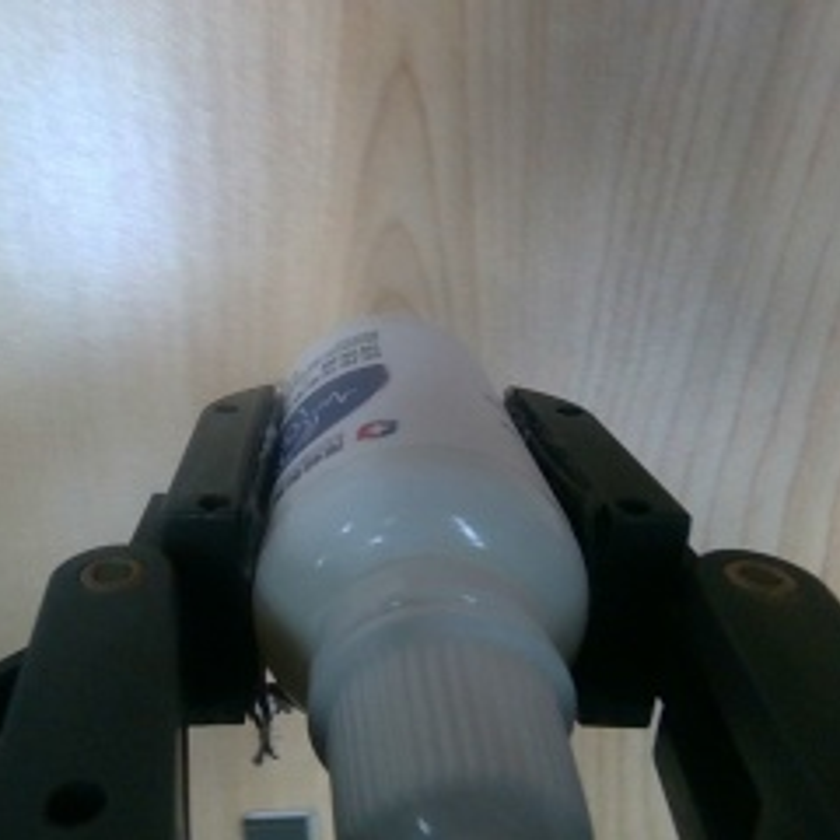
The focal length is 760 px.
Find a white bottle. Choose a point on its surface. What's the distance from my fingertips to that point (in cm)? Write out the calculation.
Where the fingertips would meet: pixel (374, 463), depth ≈ 11.2 cm
White bottle: pixel (421, 586), depth ≈ 6.5 cm
Forward = object depth − fingertip depth = 6.5 − 11.2 = -4.7 cm
Right of the fingertips ≈ 0.0 cm
Down from the fingertips ≈ 0.8 cm
Total distance = √(forward² + right² + down²) = √((-4.7)² + 0.0² + 0.8²) = 4.8 cm
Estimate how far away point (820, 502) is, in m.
0.187
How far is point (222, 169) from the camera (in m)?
0.156
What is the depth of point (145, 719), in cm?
5.4
